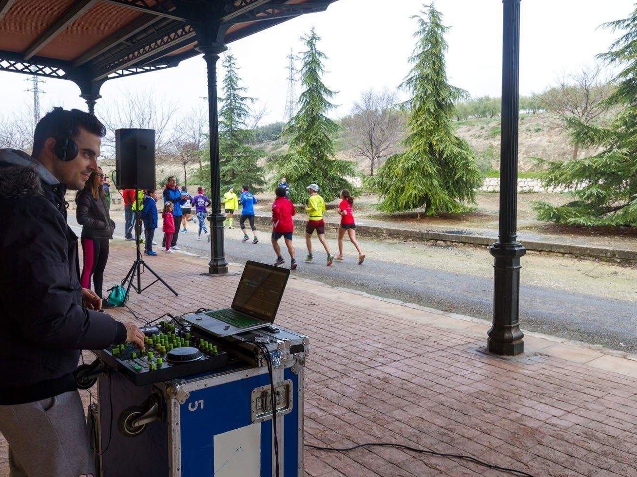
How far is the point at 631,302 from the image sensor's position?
826 centimetres

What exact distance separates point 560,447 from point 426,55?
728 inches

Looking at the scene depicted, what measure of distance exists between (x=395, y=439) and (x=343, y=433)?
365 millimetres

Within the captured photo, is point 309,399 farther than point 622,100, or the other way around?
point 622,100

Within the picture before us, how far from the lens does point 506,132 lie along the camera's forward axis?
205 inches

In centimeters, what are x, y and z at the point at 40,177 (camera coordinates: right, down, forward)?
(-100, -22, 190)

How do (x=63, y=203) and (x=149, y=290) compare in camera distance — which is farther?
(x=149, y=290)

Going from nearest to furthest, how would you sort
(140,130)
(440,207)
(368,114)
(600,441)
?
(600,441) < (140,130) < (440,207) < (368,114)

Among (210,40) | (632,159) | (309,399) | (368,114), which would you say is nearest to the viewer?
(309,399)

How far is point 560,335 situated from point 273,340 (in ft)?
17.2

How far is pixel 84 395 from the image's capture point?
4332 mm

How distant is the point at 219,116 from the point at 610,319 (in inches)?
1181

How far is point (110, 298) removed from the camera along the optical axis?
7.36 meters

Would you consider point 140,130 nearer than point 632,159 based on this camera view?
Yes

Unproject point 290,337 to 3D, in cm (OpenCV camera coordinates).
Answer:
(-13, 46, 245)

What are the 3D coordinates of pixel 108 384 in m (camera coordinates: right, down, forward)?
(-1.00, 0.70, 2.53)

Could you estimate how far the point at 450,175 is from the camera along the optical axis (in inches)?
808

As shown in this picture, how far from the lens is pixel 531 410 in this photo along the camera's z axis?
412cm

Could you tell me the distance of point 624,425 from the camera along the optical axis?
3.86 m

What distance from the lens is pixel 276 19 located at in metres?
9.06

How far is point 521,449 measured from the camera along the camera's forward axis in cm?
350

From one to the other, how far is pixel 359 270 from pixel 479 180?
11009 mm

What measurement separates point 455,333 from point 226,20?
6187 millimetres
